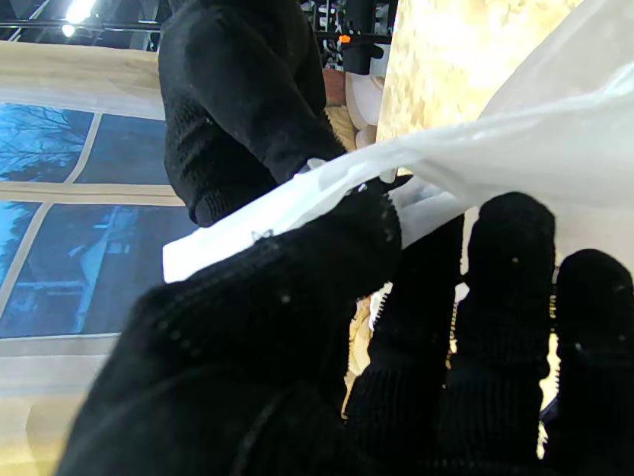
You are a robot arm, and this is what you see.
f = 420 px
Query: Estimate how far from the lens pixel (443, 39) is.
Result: 55.6 centimeters
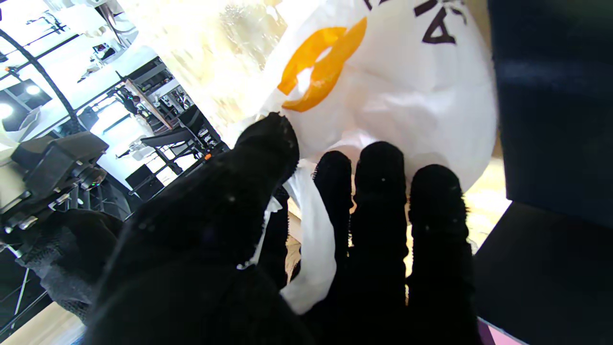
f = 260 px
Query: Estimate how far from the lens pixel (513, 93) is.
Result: 9.2 centimeters
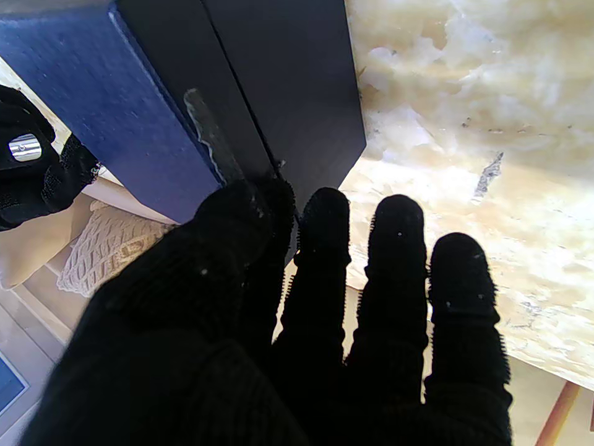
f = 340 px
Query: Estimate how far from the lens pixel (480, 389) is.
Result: 10.6 centimeters
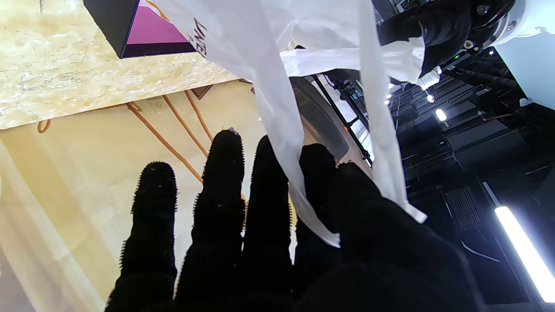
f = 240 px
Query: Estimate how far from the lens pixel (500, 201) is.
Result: 199.1 centimeters
